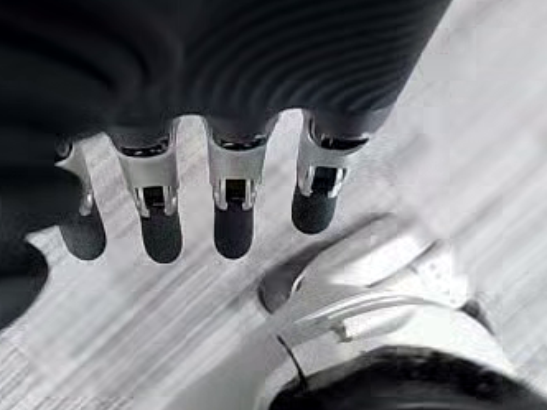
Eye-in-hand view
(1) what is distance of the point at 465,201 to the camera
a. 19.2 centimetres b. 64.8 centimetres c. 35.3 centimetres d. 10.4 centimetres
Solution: b
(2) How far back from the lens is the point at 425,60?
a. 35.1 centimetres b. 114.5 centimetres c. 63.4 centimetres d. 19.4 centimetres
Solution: c
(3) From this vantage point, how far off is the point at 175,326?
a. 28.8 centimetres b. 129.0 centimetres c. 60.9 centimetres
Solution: c
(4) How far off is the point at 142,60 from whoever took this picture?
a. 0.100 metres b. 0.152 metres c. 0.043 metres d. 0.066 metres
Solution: d
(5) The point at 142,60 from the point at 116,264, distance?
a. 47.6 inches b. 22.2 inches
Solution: b
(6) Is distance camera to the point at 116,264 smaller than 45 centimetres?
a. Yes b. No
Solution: b
